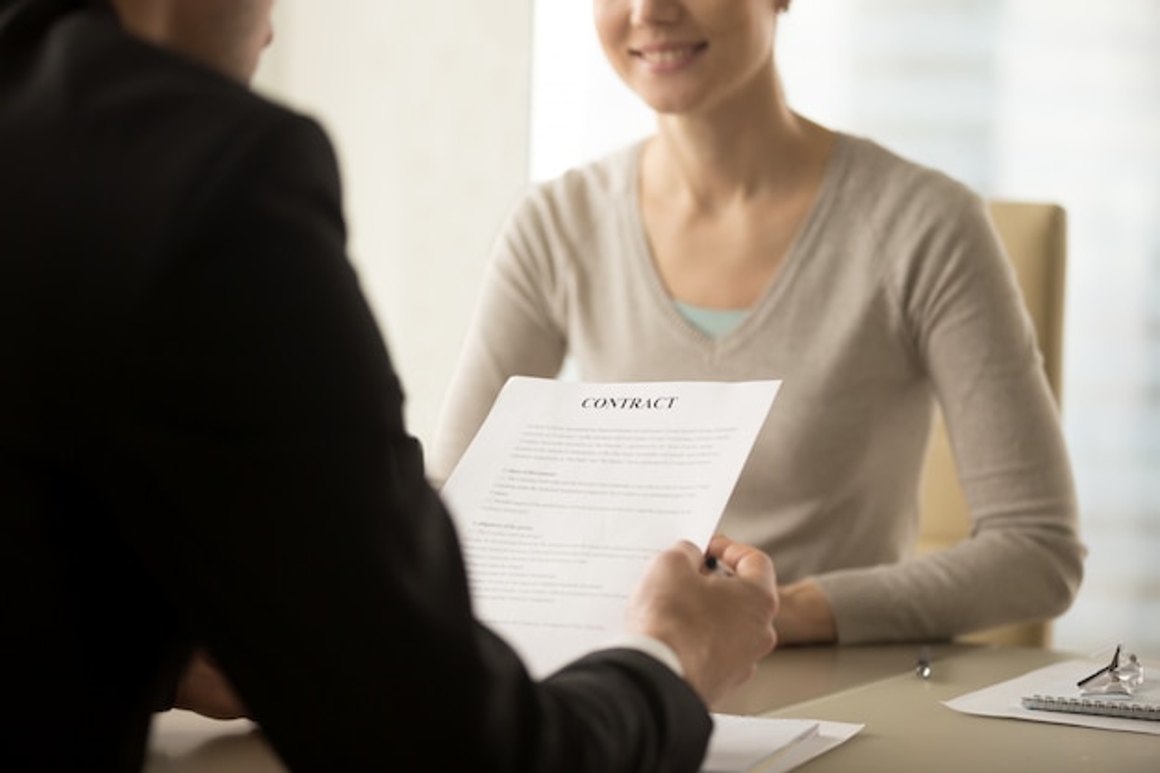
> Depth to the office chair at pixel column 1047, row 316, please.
292 centimeters.
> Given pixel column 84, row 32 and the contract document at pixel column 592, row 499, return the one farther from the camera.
The contract document at pixel column 592, row 499.
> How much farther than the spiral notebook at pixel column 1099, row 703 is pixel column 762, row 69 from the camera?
77 centimeters.
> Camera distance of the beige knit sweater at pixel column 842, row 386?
272 centimeters.
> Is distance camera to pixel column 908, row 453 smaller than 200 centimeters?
Nope.
